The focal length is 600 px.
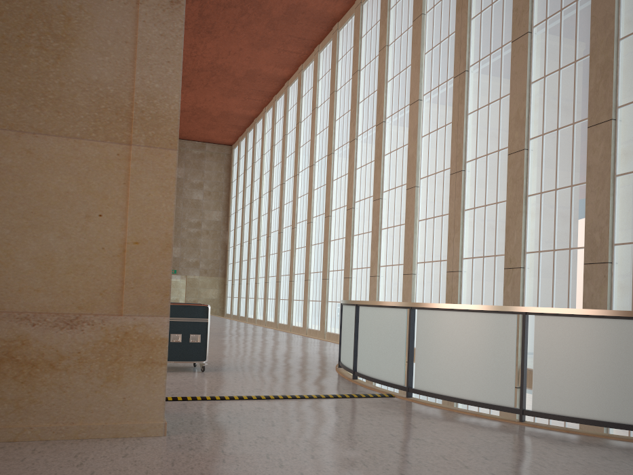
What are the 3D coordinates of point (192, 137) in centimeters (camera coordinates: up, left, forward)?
(984, 1227, 6052)

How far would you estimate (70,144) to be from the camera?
7221mm

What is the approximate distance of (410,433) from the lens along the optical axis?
310 inches

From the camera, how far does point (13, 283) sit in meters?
6.88

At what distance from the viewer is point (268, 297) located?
149 feet

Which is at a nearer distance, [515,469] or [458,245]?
[515,469]

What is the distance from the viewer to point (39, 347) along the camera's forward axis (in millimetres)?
6878

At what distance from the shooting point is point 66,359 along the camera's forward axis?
6.96 m

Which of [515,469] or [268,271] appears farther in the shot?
[268,271]

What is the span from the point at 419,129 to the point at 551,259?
31.5 feet

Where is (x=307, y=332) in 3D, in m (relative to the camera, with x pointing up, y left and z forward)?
(-5.73, 0.57, 35.76)

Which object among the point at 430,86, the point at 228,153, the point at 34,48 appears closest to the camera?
the point at 34,48

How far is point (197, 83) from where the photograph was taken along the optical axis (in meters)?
45.3

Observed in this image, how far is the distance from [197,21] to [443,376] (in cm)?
3053

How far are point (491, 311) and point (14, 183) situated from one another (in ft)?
22.8

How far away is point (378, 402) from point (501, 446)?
3246 mm

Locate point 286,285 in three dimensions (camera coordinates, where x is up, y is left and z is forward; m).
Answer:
(-3.28, 2.04, 40.97)

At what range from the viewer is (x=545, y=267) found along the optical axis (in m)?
16.7

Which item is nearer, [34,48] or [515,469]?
[515,469]

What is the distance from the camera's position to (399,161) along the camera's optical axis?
25948 millimetres

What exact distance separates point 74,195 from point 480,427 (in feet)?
20.6

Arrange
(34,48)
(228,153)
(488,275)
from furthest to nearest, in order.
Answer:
1. (228,153)
2. (488,275)
3. (34,48)

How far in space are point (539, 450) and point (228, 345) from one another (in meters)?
15.5
